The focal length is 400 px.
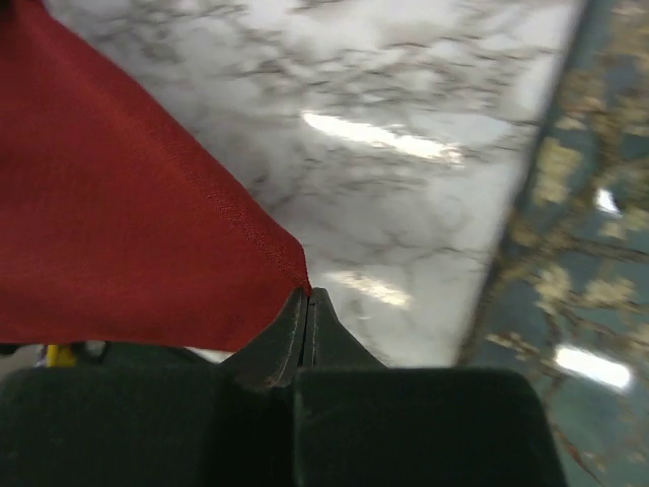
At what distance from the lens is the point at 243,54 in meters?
0.383

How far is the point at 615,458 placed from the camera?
274mm

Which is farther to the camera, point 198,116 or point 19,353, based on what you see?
point 19,353

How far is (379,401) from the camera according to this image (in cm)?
3.2

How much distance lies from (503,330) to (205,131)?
33.5 centimetres

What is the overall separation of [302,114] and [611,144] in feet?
0.788

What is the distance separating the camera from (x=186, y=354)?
450 millimetres

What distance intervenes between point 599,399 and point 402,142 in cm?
23.7

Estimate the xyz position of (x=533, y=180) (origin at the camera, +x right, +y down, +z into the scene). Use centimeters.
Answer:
(14.9, -4.7, 28.5)

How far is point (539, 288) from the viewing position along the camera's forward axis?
0.287m

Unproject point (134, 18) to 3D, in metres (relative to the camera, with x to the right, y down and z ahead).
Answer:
(-0.216, -0.254, 0.440)

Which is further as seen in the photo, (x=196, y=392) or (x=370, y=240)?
(x=370, y=240)

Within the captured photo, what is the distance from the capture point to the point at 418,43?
1.033 feet

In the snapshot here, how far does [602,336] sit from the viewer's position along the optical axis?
0.272 m

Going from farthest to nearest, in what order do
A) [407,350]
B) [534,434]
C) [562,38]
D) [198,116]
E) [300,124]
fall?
[198,116] → [300,124] → [407,350] → [562,38] → [534,434]

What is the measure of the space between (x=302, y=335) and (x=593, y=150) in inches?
10.45

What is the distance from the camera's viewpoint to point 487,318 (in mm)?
305

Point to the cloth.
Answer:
(122, 213)
